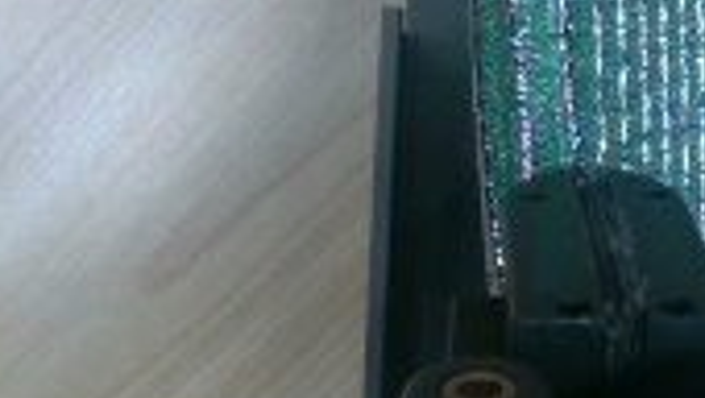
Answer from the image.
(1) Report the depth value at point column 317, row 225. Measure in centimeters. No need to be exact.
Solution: It's roughly 19cm from the lens.
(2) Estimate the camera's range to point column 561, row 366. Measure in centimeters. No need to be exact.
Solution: Approximately 8cm.
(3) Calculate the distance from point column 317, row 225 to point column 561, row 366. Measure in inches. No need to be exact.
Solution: approx 4in
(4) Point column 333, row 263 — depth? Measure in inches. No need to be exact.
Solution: Approximately 7in.
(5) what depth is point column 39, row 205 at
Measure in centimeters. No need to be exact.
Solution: Roughly 19cm.
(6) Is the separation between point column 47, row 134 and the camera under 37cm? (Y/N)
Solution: Y
